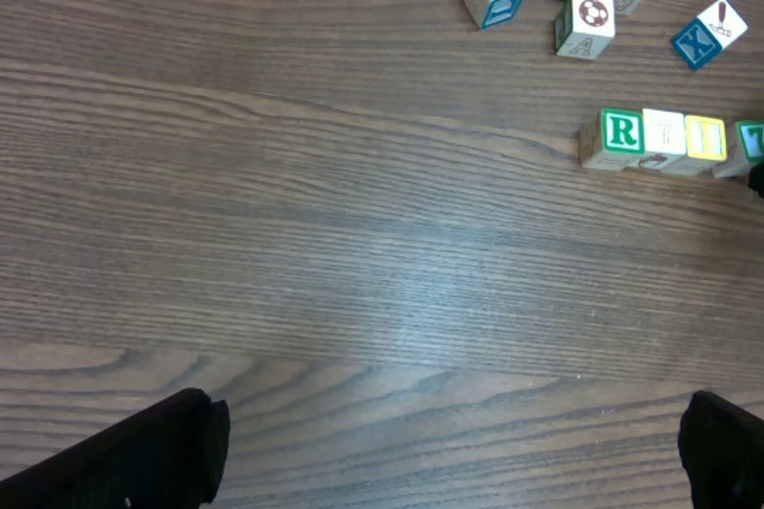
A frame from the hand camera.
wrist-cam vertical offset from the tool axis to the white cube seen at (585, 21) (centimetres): up 7.8
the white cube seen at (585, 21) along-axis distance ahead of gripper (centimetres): 27.3
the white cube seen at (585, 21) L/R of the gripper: right
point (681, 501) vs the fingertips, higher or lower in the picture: lower
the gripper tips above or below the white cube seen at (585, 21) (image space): below
